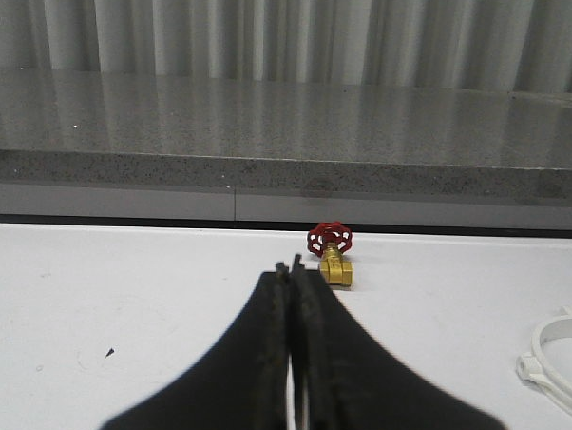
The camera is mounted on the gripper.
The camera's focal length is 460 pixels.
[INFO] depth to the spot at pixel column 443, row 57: 109.6 centimeters
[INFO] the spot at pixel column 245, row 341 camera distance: 8.7 centimeters
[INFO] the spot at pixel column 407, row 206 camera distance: 59.7 centimeters
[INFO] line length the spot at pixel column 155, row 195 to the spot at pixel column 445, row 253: 36.5 centimeters
